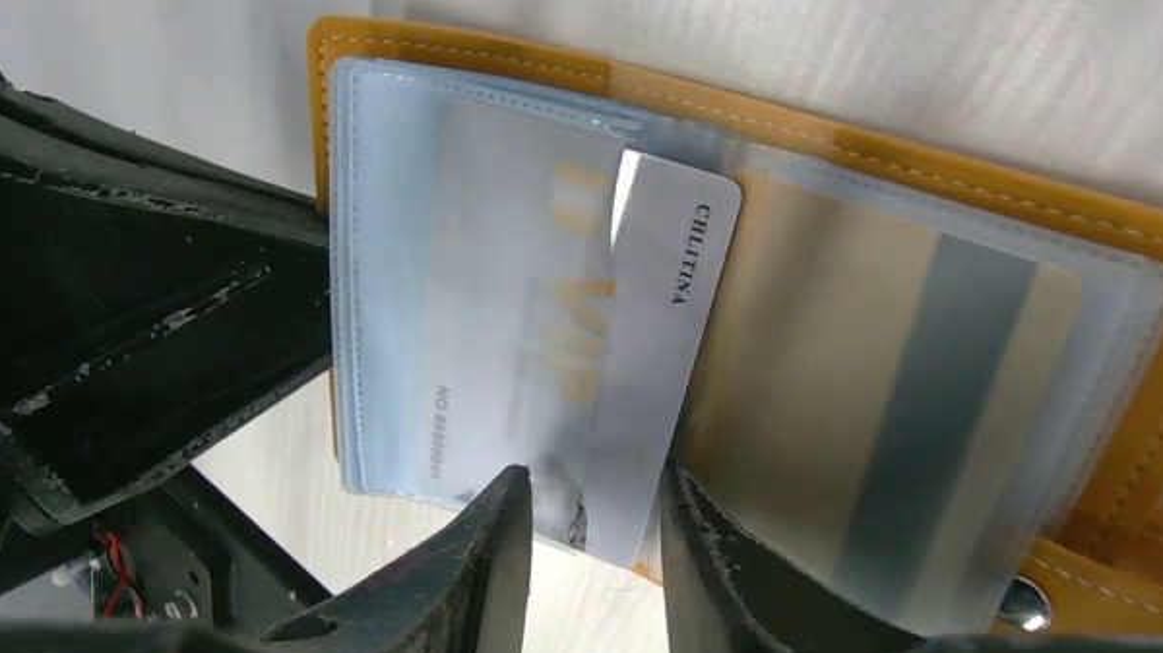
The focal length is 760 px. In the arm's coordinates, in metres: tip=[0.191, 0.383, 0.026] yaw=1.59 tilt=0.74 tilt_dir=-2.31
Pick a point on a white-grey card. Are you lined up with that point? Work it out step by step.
White-grey card: at (656, 351)
Spot straight below the gripper: (608, 470)
Gap right in the picture ≈ 0.010 m
Gap up in the picture ≈ 0.028 m
Picture right, in the arm's axes = (cos(yaw), sin(yaw)) = (cos(1.59), sin(1.59)) = (-0.019, 1.000)
Picture up, in the arm's axes = (-sin(yaw), cos(yaw)) = (-1.000, -0.019)
Move = gap right × picture right + gap up × picture up = 0.010 × (-0.019, 1.000) + 0.028 × (-1.000, -0.019) = (-0.028, 0.009) m
New position = tip + move = (0.191, 0.383) + (-0.028, 0.009) = (0.163, 0.392) m
Distance to move = √((-0.028)² + 0.009²) = 0.029 m
Lined up (within 0.02 m)? 0.029 ≥ 0.02, so no
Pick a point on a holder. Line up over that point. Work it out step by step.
Holder: at (772, 119)
Spot straight below the gripper: (608, 470)
Gap right in the picture ≈ 0.025 m
Gap up in the picture ≈ 0.068 m
Picture right, in the arm's axes = (cos(yaw), sin(yaw)) = (cos(1.59), sin(1.59)) = (-0.019, 1.000)
Picture up, in the arm's axes = (-sin(yaw), cos(yaw)) = (-1.000, -0.019)
Move = gap right × picture right + gap up × picture up = 0.025 × (-0.019, 1.000) + 0.068 × (-1.000, -0.019) = (-0.068, 0.024) m
New position = tip + move = (0.191, 0.383) + (-0.068, 0.024) = (0.123, 0.407) m
Distance to move = √((-0.068)² + 0.024²) = 0.072 m
Lined up before the move (within 0.02 m)? 0.072 ≥ 0.02, so no
